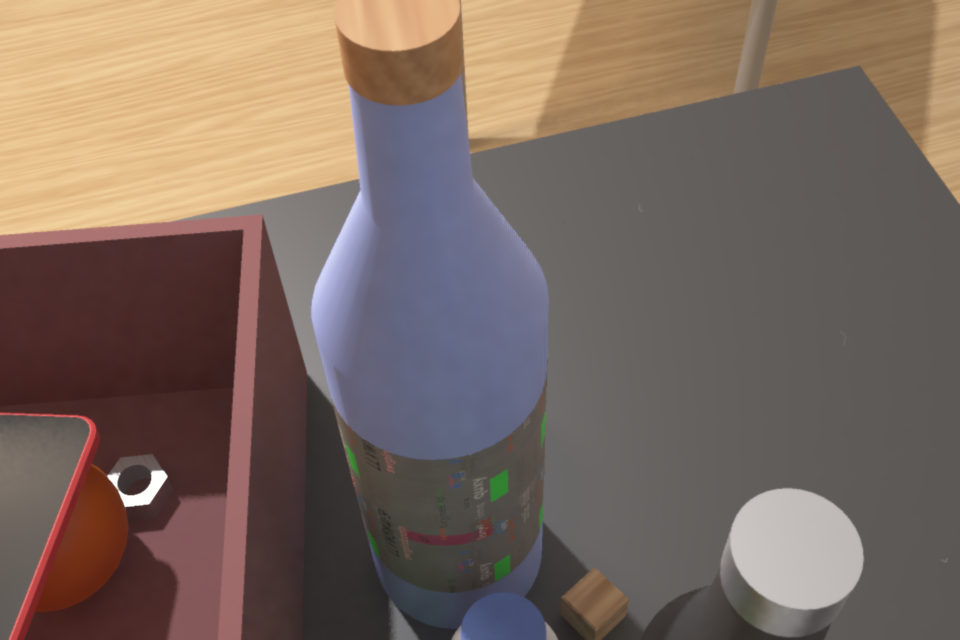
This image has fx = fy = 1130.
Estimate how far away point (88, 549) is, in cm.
46.1
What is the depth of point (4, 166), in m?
1.629
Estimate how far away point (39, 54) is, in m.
1.771
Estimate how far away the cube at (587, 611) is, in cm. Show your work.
Actual span ≈ 2.5 cm
Endpoints: (573, 626), (613, 586)
Span in the image = √((613 - 573)² + (626 - 586)²) = 57 px
Depth = focal length × actual span / span in the image = 1130 × 2.5 / 57 = 49.6 cm
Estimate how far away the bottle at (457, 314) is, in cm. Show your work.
Actual span ≈ 7.3 cm
Endpoints: (312, 314), (547, 314)
Span in the image = 547 - 312 = 235 px
Depth = focal length × actual span / span in the image = 1130 × 7.3 / 235 = 35.1 cm
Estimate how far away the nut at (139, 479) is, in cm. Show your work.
Actual span ≈ 3.0 cm
Endpoints: (129, 457), (155, 516)
Span in the image = √((155 - 129)² + (516 - 457)²) = 64 px
Depth = focal length × actual span / span in the image = 1130 × 3.0 / 64 = 53.0 cm
